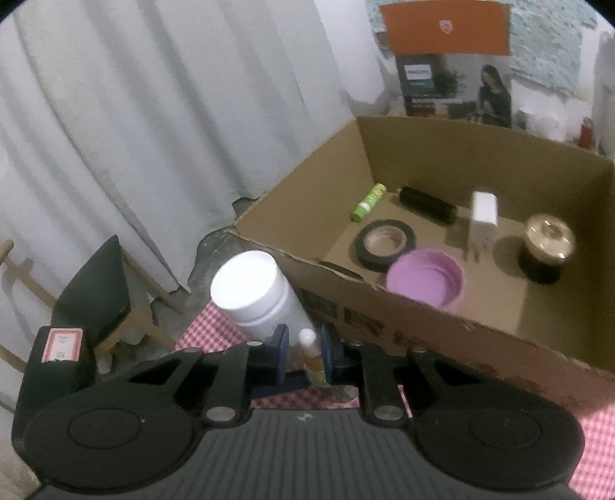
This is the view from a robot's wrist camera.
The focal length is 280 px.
depth from camera for point [385, 207]
a) 20 cm
b) 7 cm
c) 12 cm
d) 35 cm
d) 35 cm
The box at [481, 335] is how far from the camera?
a) 19 cm
b) 11 cm
c) 30 cm
d) 7 cm
b) 11 cm
Let me know the depth of the black cylinder at [427, 204].
a) 31 cm
b) 21 cm
c) 10 cm
d) 15 cm
a) 31 cm
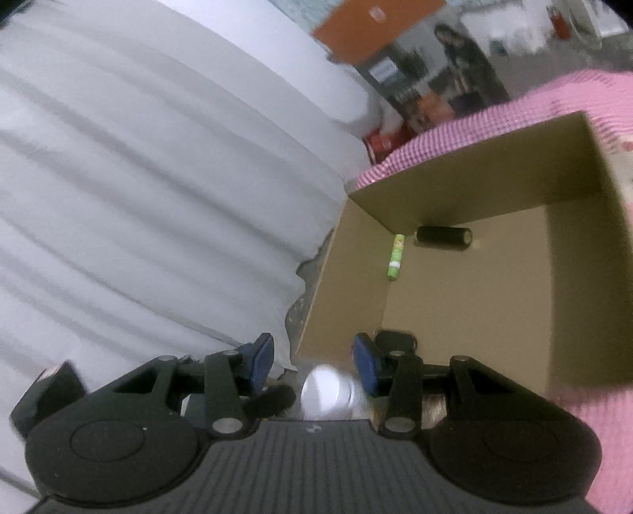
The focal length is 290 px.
depth from camera for point [239, 78]
a) 72 cm
b) 45 cm
c) 114 cm
d) 181 cm
c) 114 cm
The white curtain at [139, 178] is how far from the camera?
a) 47 cm
b) 98 cm
b) 98 cm
Let me know the depth of the box floor at [467, 301].
a) 29 cm
b) 50 cm
a) 29 cm
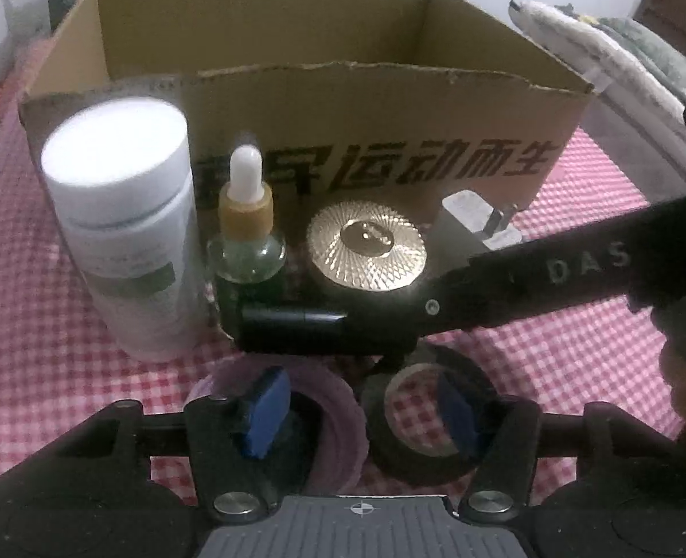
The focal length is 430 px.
depth from camera for point [641, 102]
a) 27 cm
b) 53 cm
c) 204 cm
d) 103 cm
b) 53 cm
The pink checked cloth at [564, 347] is how far from the camera?
a) 45 cm
b) 91 cm
c) 23 cm
d) 11 cm
c) 23 cm
Let me know the depth of the white bottle at [122, 221].
a) 12 cm
b) 3 cm
c) 6 cm
a) 12 cm
